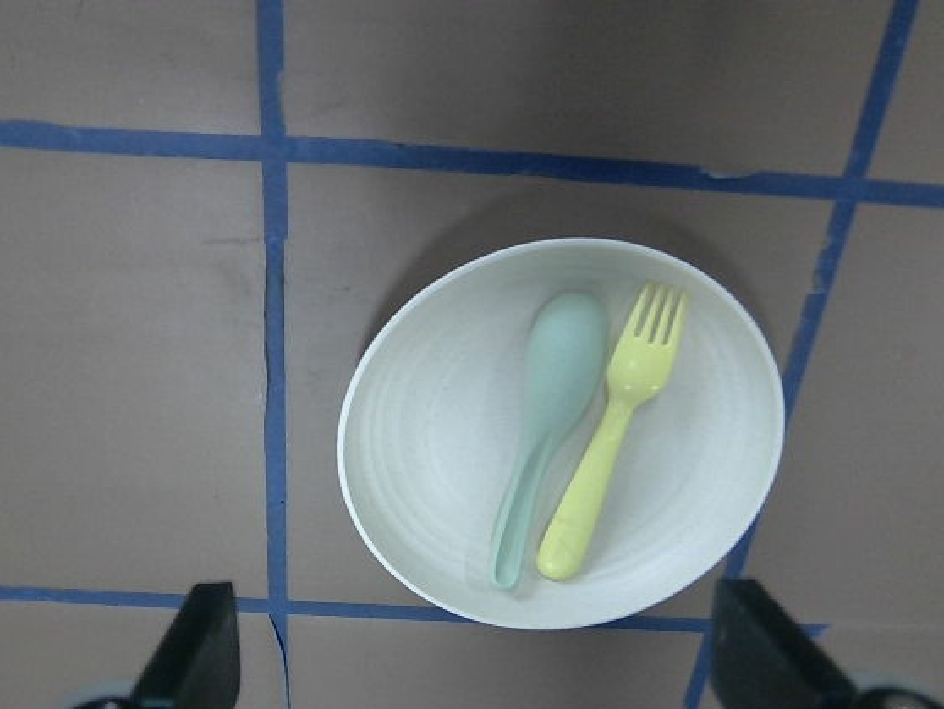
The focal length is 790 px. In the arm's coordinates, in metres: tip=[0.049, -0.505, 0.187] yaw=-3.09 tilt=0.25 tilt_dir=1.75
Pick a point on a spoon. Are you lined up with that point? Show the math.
Spoon: at (565, 342)
Spot straight below the gripper: (437, 302)
Error right in the image ≈ 0.056 m
Error up in the image ≈ -0.025 m
Image right, in the arm's axes = (cos(yaw), sin(yaw)) = (cos(-3.09), sin(-3.09)) = (-0.999, -0.052)
Image up, in the arm's axes = (-sin(yaw), cos(yaw)) = (0.052, -0.999)
Move = error right × image right + error up × image up = 0.056 × (-0.999, -0.052) + (-0.025) × (0.052, -0.999) = (-0.057, 0.022) m
Target = tip + move = (0.049, -0.505) + (-0.057, 0.022) = (-0.008, -0.483) m
Distance to move = √((-0.057)² + 0.022²) = 0.061 m
Lined up (within 0.02 m)? 0.061 ≥ 0.02, so no
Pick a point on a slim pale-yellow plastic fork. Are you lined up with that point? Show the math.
Slim pale-yellow plastic fork: at (645, 351)
Spot straight below the gripper: (437, 302)
Error right in the image ≈ 0.089 m
Error up in the image ≈ -0.027 m
Image right, in the arm's axes = (cos(yaw), sin(yaw)) = (cos(-3.09), sin(-3.09)) = (-0.999, -0.052)
Image up, in the arm's axes = (-sin(yaw), cos(yaw)) = (0.052, -0.999)
Move = error right × image right + error up × image up = 0.089 × (-0.999, -0.052) + (-0.027) × (0.052, -0.999) = (-0.090, 0.022) m
Target = tip + move = (0.049, -0.505) + (-0.090, 0.022) = (-0.041, -0.483) m
Distance to move = √((-0.090)² + 0.022²) = 0.093 m
Lined up (within 0.02 m)? 0.093 ≥ 0.02, so no
